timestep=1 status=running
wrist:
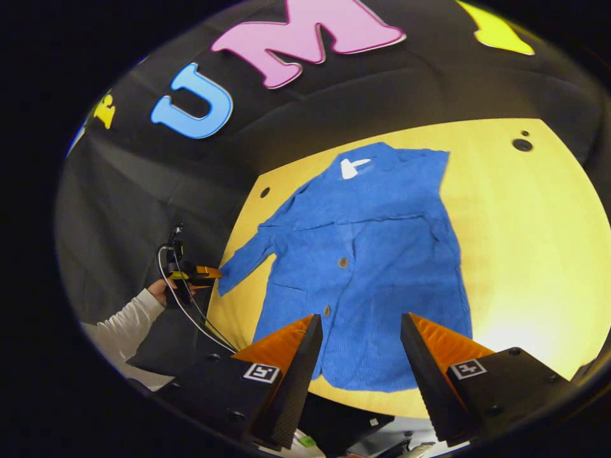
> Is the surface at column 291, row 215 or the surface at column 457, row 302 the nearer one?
Should be the surface at column 457, row 302.
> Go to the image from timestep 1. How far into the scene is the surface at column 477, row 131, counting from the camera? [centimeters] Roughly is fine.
Estimated at 32 cm.
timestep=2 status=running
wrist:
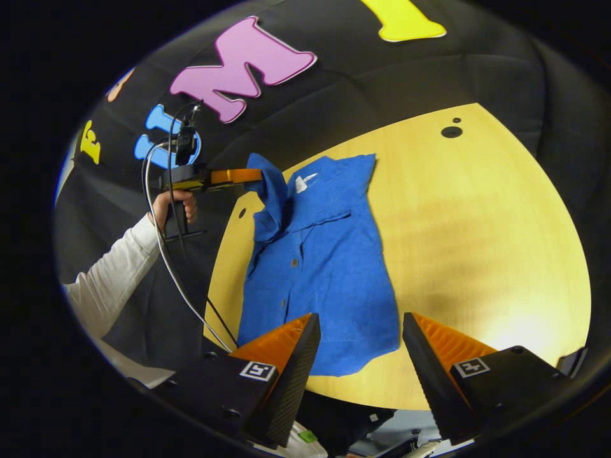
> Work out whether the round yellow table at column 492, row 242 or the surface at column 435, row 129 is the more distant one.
The surface at column 435, row 129 is further.
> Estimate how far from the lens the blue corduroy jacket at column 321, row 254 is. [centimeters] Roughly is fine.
I'd say 43 cm.
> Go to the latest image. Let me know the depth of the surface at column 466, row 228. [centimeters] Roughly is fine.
I'd say 25 cm.
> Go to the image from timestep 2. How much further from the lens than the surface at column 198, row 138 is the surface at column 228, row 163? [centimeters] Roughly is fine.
by 15 cm
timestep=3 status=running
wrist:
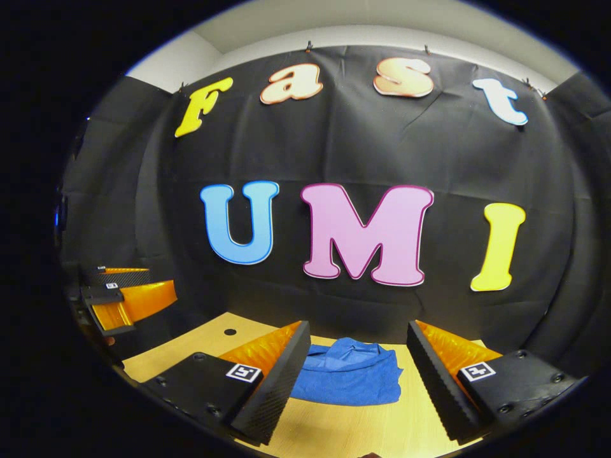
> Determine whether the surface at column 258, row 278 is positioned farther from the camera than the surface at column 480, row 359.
Yes.
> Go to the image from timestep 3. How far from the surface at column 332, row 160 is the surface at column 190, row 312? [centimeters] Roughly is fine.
Just about 99 cm.
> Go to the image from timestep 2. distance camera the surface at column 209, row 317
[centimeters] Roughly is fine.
Maybe 74 cm.
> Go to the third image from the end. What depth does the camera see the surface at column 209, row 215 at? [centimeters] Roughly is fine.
I'd estimate 109 cm.
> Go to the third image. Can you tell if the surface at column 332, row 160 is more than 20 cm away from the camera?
Yes.
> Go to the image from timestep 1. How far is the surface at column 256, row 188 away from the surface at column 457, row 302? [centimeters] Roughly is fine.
My estimate is 88 cm.
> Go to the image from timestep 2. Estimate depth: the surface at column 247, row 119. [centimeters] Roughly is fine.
Looks like 52 cm.
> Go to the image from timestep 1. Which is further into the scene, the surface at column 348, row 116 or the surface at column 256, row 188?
Looks like the surface at column 256, row 188.
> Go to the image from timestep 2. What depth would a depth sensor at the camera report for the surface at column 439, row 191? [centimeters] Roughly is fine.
Approximately 31 cm.
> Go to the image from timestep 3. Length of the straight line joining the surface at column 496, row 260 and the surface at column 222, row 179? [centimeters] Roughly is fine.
About 95 cm, straight-line.
